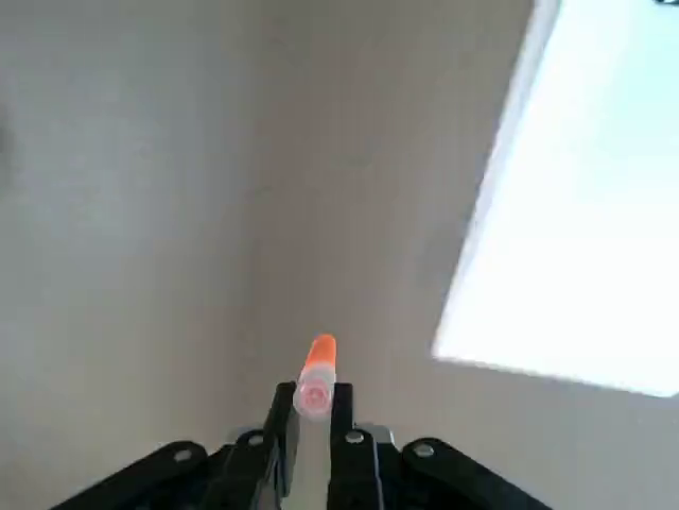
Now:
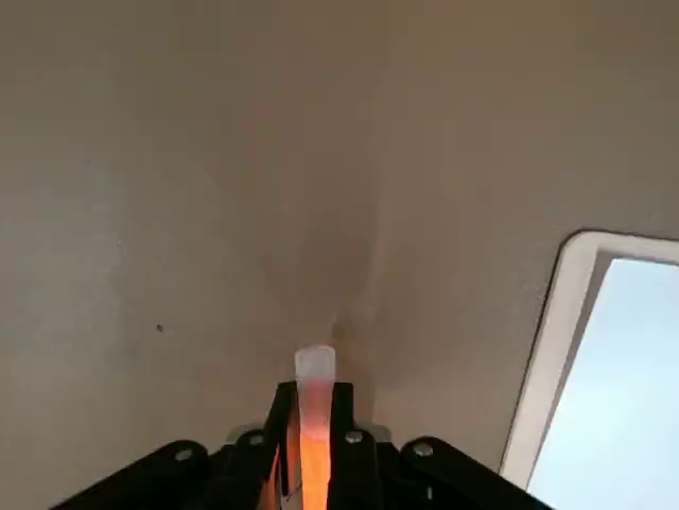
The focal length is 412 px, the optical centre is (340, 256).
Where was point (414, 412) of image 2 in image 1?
[447, 84]
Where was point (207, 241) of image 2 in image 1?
out of view
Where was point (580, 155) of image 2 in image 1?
out of view
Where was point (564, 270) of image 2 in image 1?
out of view
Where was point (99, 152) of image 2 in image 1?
out of view
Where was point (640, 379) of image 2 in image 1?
[587, 53]
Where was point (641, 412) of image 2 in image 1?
[585, 78]
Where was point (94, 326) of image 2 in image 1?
[241, 24]
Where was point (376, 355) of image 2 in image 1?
[426, 40]
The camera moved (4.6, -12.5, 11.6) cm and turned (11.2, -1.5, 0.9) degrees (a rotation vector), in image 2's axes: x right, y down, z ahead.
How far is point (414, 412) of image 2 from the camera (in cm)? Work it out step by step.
Same point in image 1: (447, 84)
Lens distortion: small
With the camera's turn undone = (447, 84) rotated by (-11.2, 1.5, -0.9) degrees = (450, 170)
Shift in y = 170 - 412 = -242 px
Pixels from centre = 170 - 256 = -86 px
Depth = (focal length * move down - pixels from centre * move ahead) / shift = (412 * (-12.5) - (-86) * 11.6) / (-242) = (-5150 - (-997.6)) / (-242) = -4152.4 / (-242) = 17.2 cm
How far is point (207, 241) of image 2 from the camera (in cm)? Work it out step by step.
Same point in image 1: out of view, so can't triangulate
Depth by eye ≈ 15.9 cm
